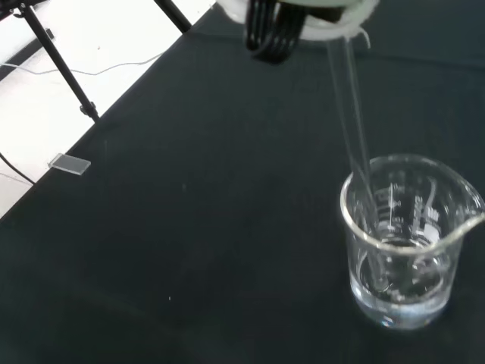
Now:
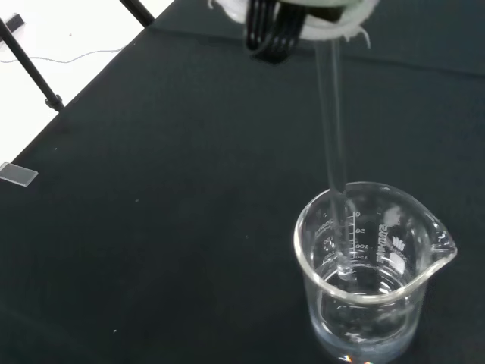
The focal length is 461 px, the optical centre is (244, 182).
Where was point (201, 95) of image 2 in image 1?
[239, 92]
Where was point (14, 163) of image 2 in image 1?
[67, 154]
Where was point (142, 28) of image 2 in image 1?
[181, 34]
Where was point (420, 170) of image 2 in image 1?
[449, 156]
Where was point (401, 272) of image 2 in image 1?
[435, 241]
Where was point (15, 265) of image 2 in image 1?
[74, 244]
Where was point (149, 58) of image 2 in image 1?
[189, 60]
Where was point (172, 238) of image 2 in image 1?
[217, 219]
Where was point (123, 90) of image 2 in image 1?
[165, 89]
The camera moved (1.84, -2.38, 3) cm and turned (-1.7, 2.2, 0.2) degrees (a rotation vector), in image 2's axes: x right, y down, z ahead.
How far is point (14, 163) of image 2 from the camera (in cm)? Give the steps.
Same point in image 1: (67, 154)
Lens distortion: small
With the camera's turn undone = (67, 154) rotated by (1.7, -2.2, -0.2) degrees = (46, 140)
Disparity in x = 46 - 14 = 32 px
Pixels from centre = 46 - 244 = -198 px
Depth = (focal length * move right - pixels from centre * move ahead) / disparity = (461 * 1.84 - (-198) * 3) / 32 = (848.24 - (-594)) / 32 = 1442.24 / 32 = 45.1 cm
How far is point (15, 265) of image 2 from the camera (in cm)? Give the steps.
Same point in image 1: (74, 244)
Lens distortion: small
With the camera's turn undone = (74, 244) rotated by (1.7, -2.2, -0.2) degrees = (54, 232)
Disparity in x = 54 - 15 = 39 px
Pixels from centre = 54 - 244 = -190 px
Depth = (focal length * move right - pixels from centre * move ahead) / disparity = (461 * 1.84 - (-190) * 3) / 39 = (848.24 - (-570)) / 39 = 1418.24 / 39 = 36.4 cm
